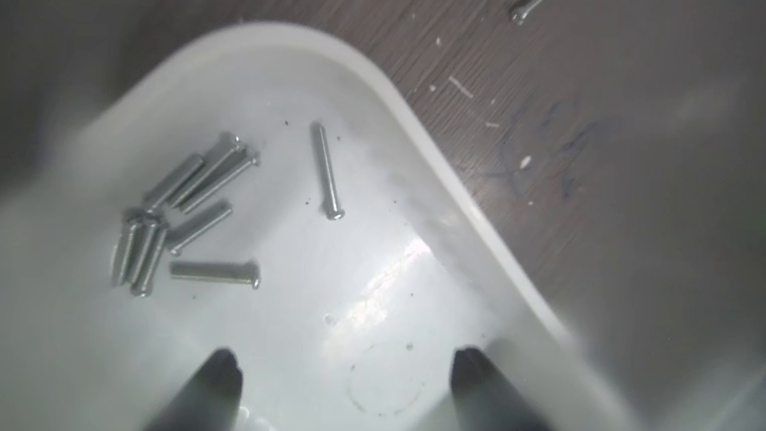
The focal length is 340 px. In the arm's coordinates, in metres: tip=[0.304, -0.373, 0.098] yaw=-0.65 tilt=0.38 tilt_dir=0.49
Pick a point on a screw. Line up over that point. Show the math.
Screw: pixel (189, 271)
Spot straight below the gripper: (310, 270)
Error right in the picture ~ -0.060 m
Error up in the picture ~ 0.002 m
Picture right, in the arm's axes = (cos(yaw), sin(yaw)) = (cos(-0.65), sin(-0.65)) = (0.796, -0.605)
Picture up, in the arm's axes = (-sin(yaw), cos(yaw)) = (0.605, 0.796)
Move = error right * picture right + error up * picture up = -0.060 * (0.796, -0.605) + 0.002 * (0.605, 0.796) = (-0.047, 0.038) m
Goal = tip + move = (0.304, -0.373) + (-0.047, 0.038) = (0.257, -0.335) m
Length of the move = sqrt((-0.047)**2 + 0.038**2) = 0.060 m
Lined up before moving (within 0.02 m)? 0.060 >= 0.02, so no
